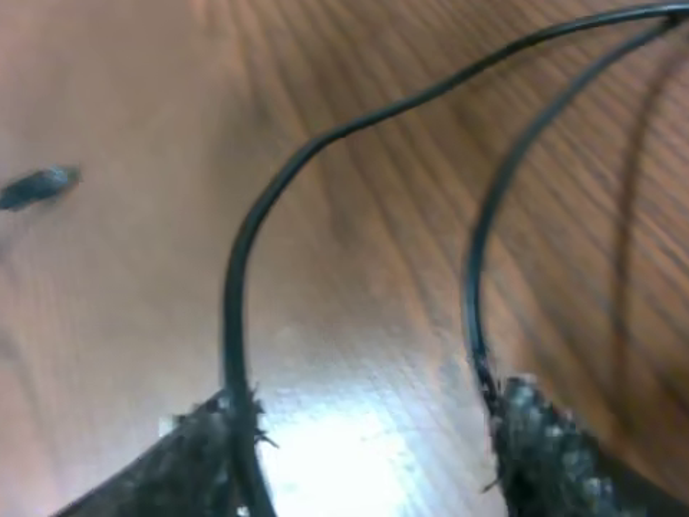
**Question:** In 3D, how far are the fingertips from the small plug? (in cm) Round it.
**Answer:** 28 centimeters

